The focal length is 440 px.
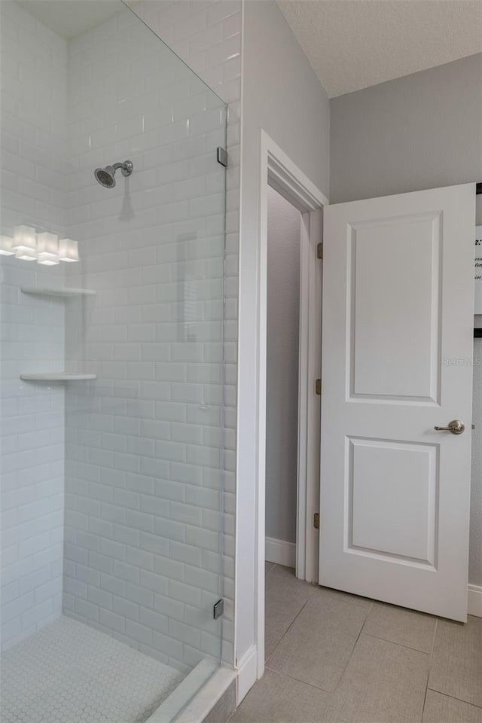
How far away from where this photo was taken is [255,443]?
5.65 feet

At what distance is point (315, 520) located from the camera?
2.47 metres

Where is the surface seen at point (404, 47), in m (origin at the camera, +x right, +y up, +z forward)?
(0.78, 1.49, 2.08)

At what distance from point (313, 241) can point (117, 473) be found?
1641 millimetres

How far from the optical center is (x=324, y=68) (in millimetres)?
2232

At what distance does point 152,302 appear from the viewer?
1560mm

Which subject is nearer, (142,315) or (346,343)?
(142,315)

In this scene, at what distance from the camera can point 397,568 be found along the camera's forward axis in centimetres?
221

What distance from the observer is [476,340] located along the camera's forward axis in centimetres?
215

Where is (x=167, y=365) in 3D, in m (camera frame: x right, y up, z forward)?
(-0.27, -0.02, 1.59)

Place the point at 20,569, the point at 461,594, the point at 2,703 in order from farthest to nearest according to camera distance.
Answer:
the point at 461,594
the point at 20,569
the point at 2,703

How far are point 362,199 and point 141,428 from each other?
1694 millimetres

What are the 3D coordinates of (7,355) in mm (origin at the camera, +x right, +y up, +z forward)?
(-764, 18, 1428)

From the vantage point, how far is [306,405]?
2.49 metres

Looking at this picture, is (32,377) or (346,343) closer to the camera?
(32,377)

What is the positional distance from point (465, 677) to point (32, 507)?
1.79 m

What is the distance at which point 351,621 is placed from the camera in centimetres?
209

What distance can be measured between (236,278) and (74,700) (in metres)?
1.46

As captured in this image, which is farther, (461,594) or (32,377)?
(461,594)

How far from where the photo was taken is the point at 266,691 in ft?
5.40

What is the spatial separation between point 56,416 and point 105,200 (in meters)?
0.79

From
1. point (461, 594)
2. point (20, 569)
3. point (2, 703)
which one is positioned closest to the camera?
point (2, 703)

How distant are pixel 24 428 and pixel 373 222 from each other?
1.88 metres
